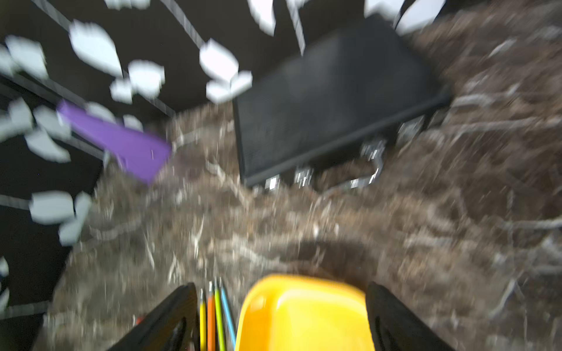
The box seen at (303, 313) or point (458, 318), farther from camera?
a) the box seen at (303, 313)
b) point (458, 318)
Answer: a) the box seen at (303, 313)
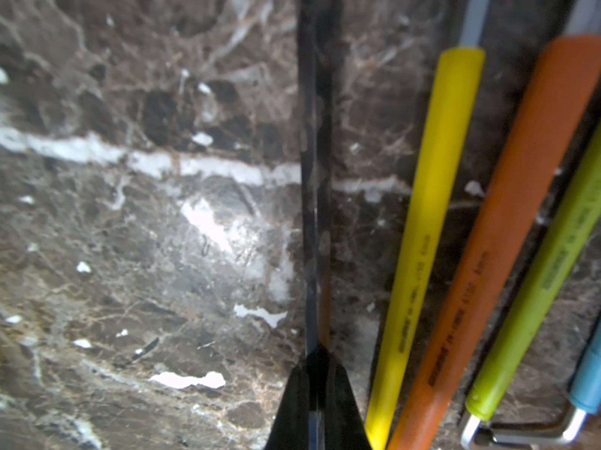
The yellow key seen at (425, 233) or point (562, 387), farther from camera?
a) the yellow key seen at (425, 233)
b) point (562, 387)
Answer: b) point (562, 387)
